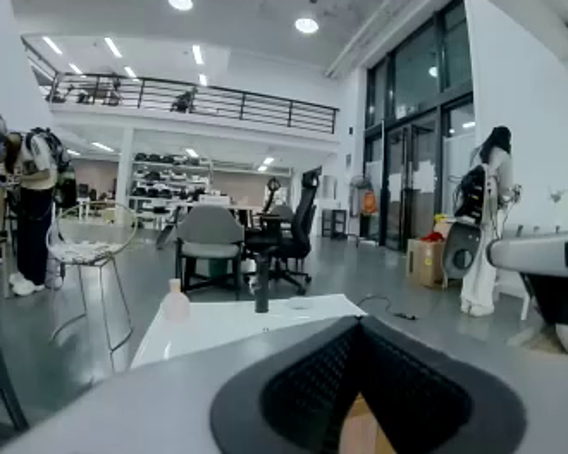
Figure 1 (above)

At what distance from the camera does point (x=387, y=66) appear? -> 4.79 m.
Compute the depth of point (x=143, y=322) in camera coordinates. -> 1.73 m.
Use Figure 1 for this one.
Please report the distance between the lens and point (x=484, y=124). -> 2.25 m.
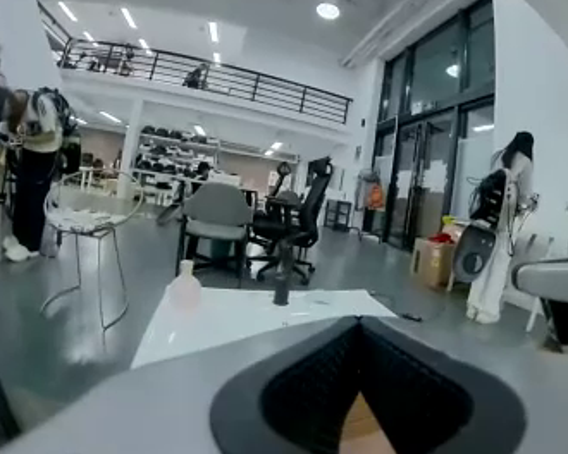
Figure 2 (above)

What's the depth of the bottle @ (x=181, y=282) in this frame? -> 0.66 m.
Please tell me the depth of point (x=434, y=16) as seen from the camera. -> 3.29 m.
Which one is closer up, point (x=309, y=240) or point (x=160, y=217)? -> Point (x=309, y=240).
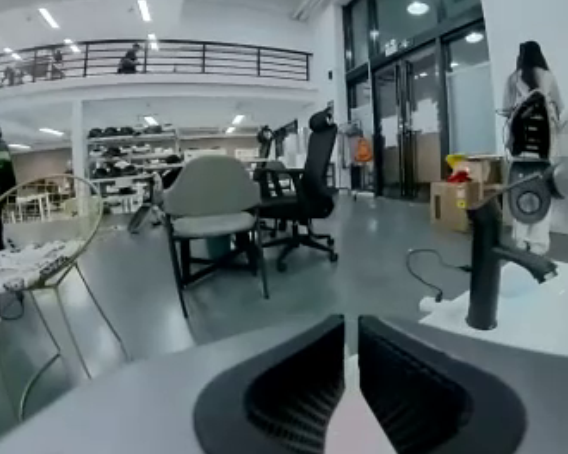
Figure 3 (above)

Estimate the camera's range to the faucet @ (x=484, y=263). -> 0.26 m.
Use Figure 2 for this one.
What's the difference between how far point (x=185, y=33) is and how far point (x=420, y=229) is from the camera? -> 2.42 m.
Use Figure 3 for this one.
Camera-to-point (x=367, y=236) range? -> 2.39 m.
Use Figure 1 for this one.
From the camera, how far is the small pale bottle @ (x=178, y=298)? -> 0.76 m.
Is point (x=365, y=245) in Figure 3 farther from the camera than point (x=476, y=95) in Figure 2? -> No.
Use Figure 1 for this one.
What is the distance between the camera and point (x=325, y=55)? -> 6.23 m.
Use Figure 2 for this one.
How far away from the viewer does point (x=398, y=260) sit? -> 3.53 m.
